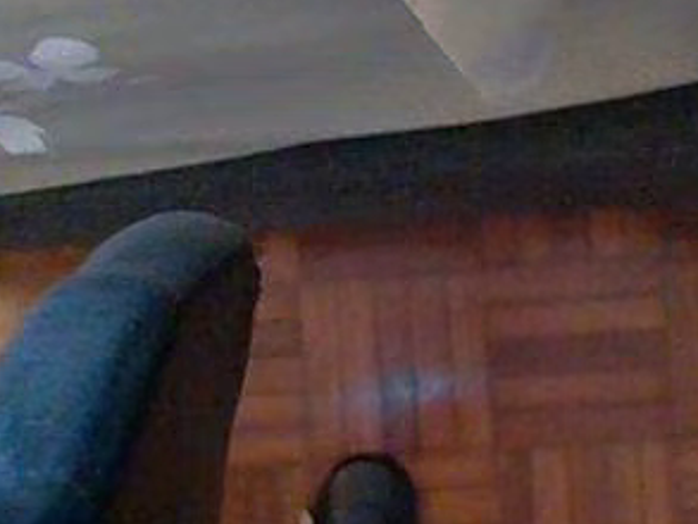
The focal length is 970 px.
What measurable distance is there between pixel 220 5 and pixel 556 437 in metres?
0.452

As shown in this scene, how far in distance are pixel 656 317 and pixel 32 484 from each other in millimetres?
637

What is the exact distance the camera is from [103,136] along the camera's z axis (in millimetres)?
405

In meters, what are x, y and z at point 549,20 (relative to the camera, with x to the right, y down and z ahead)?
(0.049, -0.060, 0.234)

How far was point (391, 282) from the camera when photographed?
2.209ft

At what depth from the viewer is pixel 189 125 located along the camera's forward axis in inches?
15.47

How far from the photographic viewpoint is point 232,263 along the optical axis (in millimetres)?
96

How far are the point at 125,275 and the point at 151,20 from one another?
24.0 cm

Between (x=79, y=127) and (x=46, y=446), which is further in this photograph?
(x=79, y=127)

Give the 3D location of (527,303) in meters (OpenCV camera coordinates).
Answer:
(0.125, 0.029, 0.662)

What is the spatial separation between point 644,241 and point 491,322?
122mm

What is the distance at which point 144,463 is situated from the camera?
6.8cm

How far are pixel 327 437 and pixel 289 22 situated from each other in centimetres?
42.8

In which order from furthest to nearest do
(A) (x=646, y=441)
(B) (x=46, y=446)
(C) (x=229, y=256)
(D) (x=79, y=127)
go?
1. (A) (x=646, y=441)
2. (D) (x=79, y=127)
3. (C) (x=229, y=256)
4. (B) (x=46, y=446)

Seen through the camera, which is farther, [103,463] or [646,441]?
[646,441]

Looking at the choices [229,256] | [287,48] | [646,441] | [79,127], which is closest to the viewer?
[229,256]

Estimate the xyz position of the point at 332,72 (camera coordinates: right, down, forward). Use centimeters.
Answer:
(-0.6, -6.7, 34.5)

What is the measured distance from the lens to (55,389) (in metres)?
0.066

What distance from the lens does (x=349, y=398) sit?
0.681m

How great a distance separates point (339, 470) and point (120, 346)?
2.039 ft

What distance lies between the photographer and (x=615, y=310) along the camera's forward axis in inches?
25.82

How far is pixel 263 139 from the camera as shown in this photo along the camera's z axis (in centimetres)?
42.2
